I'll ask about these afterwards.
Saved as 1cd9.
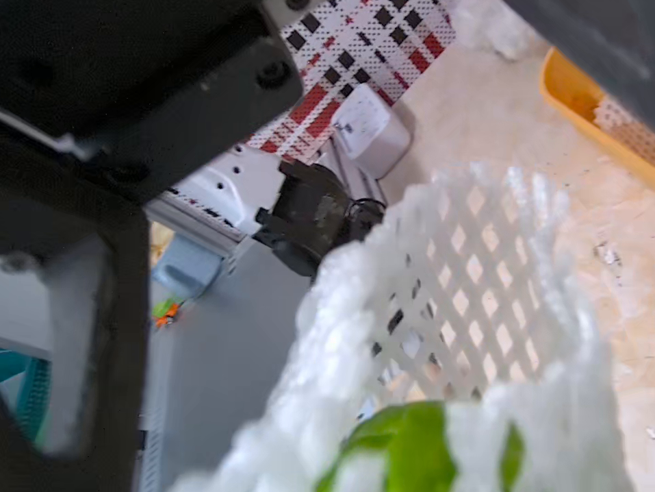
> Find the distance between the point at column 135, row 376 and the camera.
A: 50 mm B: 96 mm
B
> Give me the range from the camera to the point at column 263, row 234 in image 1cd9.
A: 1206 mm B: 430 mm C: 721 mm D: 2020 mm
B
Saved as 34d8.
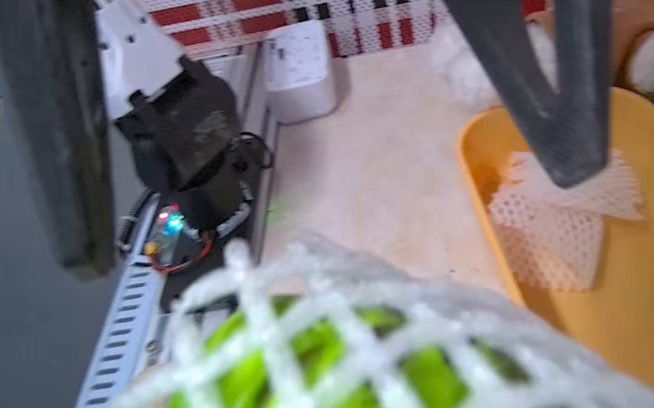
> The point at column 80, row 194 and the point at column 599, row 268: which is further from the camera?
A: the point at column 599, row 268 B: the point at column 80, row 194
A
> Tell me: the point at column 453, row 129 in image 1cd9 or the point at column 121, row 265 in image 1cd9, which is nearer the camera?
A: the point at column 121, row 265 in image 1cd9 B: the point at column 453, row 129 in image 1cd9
A
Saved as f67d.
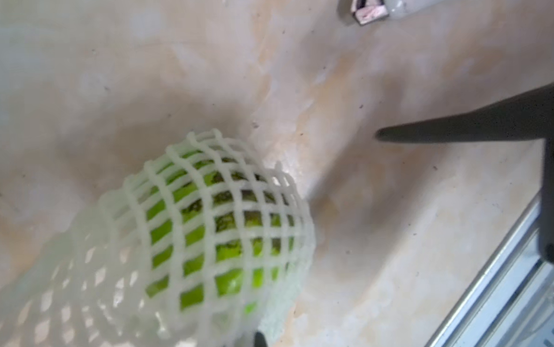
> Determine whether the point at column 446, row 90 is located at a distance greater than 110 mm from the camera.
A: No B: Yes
B
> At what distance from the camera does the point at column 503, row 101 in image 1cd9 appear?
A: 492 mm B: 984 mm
A
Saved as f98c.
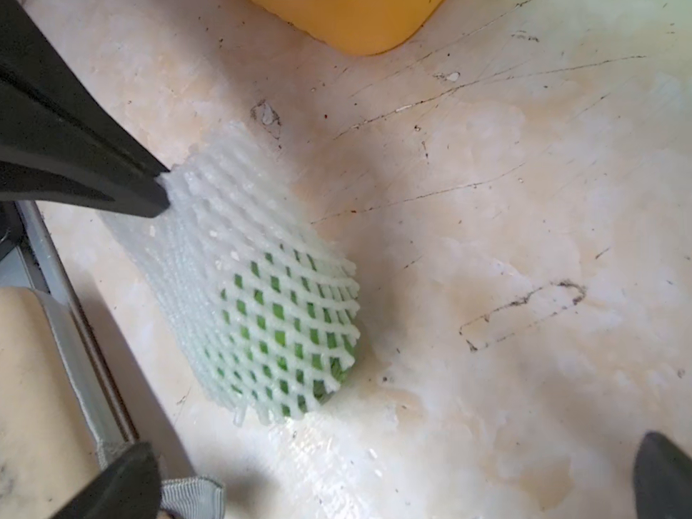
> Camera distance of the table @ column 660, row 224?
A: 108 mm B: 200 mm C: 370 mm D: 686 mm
B
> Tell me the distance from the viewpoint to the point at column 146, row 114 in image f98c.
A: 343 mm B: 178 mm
A
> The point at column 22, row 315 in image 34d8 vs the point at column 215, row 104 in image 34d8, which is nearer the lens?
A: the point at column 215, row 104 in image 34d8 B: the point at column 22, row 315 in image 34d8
A
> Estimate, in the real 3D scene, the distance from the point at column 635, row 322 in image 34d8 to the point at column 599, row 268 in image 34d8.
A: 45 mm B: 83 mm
A
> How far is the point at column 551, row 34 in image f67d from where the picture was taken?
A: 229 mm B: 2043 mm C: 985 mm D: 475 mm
A
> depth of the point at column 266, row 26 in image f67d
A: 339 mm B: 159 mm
B
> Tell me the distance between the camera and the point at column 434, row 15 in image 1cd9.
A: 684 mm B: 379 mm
A
